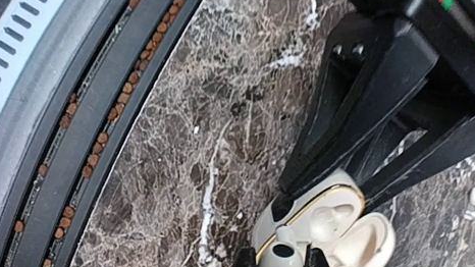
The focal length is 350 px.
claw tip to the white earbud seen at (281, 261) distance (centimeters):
1.3
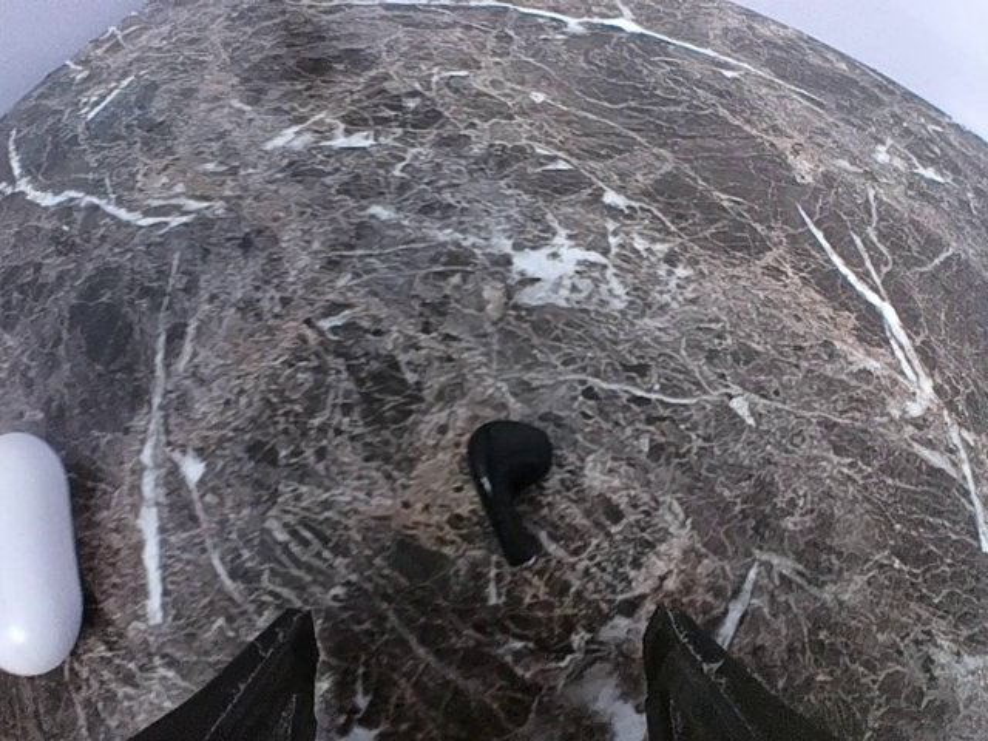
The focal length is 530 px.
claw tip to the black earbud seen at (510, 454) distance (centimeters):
3.9
